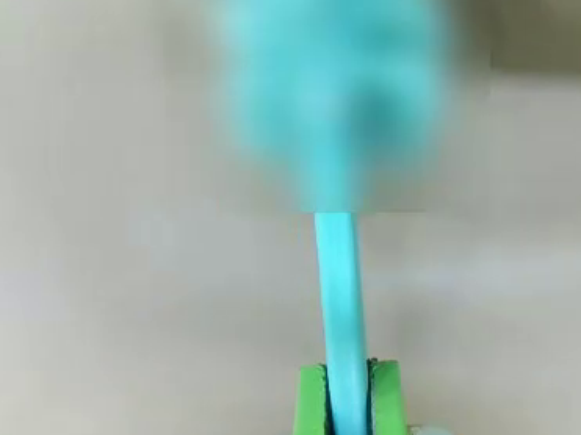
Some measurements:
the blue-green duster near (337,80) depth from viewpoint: 131 millimetres.
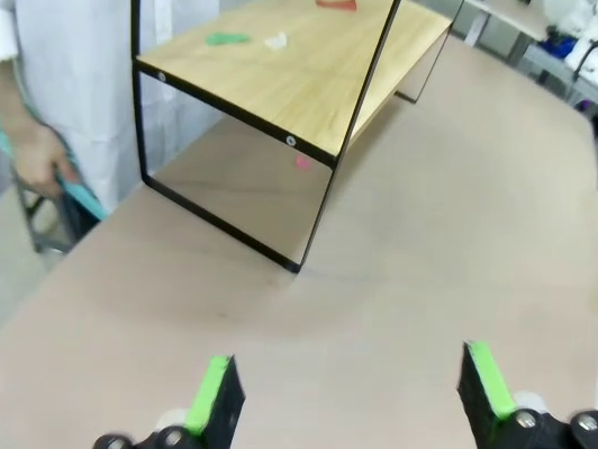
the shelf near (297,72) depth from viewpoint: 342 millimetres.
